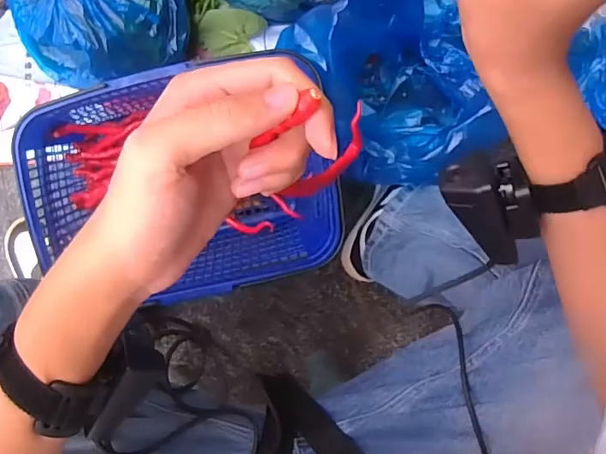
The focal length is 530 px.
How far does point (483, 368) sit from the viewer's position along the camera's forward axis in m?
0.432

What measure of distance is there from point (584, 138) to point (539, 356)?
0.752 feet

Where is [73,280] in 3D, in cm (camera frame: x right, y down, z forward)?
(-10.8, 2.3, 23.0)

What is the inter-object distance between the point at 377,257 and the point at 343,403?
0.843 feet

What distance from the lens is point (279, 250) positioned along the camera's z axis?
0.599 metres

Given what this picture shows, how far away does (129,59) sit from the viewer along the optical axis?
64.4 centimetres

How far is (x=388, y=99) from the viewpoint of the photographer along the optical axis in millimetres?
773

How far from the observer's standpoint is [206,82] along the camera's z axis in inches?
9.06

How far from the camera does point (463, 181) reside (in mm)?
264

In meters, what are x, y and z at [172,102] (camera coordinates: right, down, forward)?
(-0.059, -0.057, 0.229)

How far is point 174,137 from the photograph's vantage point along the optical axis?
206mm

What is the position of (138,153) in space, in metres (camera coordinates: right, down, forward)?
(-0.066, -0.031, 0.205)

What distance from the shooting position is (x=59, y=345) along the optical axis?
0.233 m

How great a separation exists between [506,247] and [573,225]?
0.137ft

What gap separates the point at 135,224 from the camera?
21.6 cm
